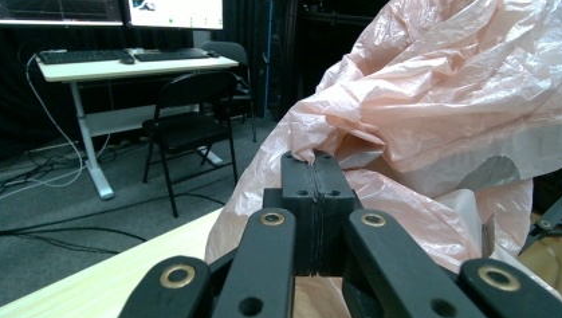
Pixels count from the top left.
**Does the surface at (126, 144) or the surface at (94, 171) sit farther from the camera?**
surface at (126, 144)

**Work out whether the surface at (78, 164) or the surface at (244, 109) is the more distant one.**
surface at (244, 109)

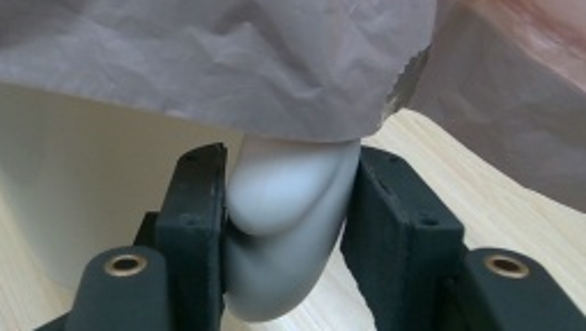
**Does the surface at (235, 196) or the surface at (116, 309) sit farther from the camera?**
surface at (235, 196)

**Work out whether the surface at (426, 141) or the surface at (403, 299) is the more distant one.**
surface at (426, 141)

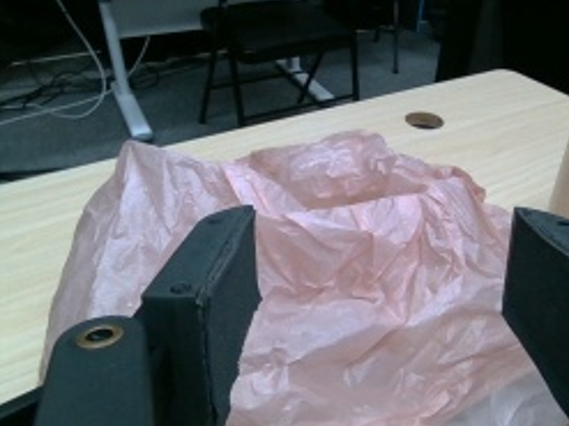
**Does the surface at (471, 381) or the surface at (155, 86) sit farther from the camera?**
surface at (155, 86)

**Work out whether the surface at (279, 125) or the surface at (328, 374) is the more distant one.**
surface at (279, 125)

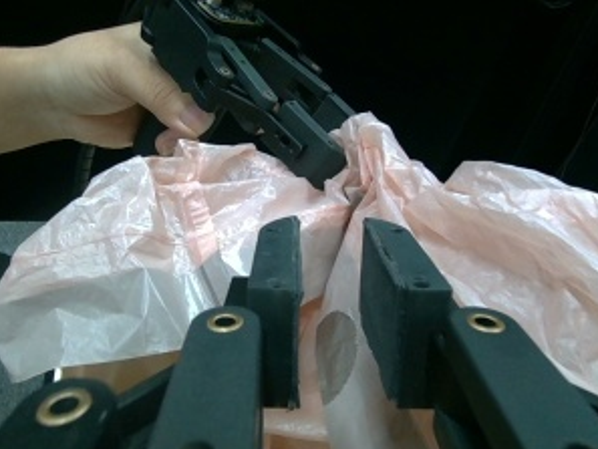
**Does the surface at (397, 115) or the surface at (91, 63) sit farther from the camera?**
surface at (397, 115)

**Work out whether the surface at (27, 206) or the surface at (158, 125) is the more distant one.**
surface at (27, 206)

